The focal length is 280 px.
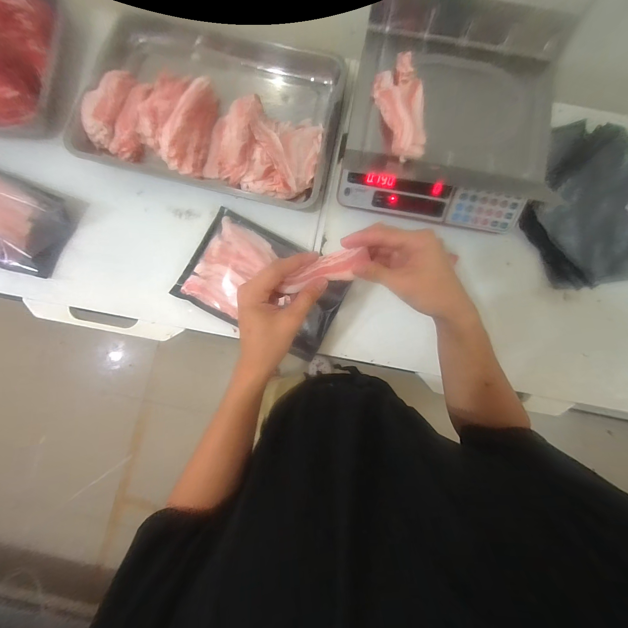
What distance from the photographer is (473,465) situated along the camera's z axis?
1.272 ft

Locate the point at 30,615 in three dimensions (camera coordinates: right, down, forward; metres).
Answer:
(-1.136, 1.208, 1.120)

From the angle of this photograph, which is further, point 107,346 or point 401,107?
point 107,346

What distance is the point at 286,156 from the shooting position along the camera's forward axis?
54.7 centimetres

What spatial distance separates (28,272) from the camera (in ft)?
1.69

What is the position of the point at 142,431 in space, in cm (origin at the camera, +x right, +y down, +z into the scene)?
(-87.7, 60.0, 142.9)

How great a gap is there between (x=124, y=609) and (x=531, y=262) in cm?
77.1

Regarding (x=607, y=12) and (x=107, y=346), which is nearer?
(x=607, y=12)

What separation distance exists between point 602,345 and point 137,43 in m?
1.13

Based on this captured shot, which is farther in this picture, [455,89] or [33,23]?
[33,23]

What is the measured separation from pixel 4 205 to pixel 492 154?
893 mm

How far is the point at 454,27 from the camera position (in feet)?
1.59

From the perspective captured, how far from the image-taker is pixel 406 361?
54.8 cm

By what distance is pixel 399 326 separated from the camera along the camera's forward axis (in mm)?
539

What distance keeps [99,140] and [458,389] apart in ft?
2.56

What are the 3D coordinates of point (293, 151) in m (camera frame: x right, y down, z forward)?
(-0.040, -0.321, 0.550)

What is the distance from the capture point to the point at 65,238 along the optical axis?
0.54 metres

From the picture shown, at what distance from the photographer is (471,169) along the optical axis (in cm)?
48.3

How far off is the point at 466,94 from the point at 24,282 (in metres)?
0.86

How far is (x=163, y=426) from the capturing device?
4.606ft

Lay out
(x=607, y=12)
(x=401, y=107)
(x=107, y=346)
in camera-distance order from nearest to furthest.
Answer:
(x=401, y=107)
(x=607, y=12)
(x=107, y=346)

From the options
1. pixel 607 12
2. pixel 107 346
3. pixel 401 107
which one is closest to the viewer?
pixel 401 107

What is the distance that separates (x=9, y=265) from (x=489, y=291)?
922mm
